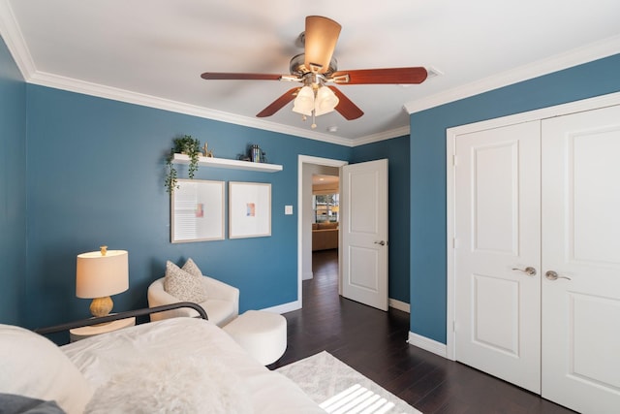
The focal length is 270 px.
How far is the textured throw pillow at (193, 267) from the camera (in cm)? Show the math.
Edge pixels: (183, 264), (202, 276)
True span ≈ 22.8 cm
Span in pixels = √((202 − 183)² + (276 − 264)²) = 22 px
Distance = focal length × true span / span in pixels = 270 × 22.8 / 22 = 279.8 cm
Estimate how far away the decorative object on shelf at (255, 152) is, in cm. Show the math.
Edge pixels: (255, 144), (255, 162)
True span ≈ 22.8 cm
Span in pixels = 162 − 144 = 18 px
Distance = focal length × true span / span in pixels = 270 × 22.8 / 18 = 342.0 cm
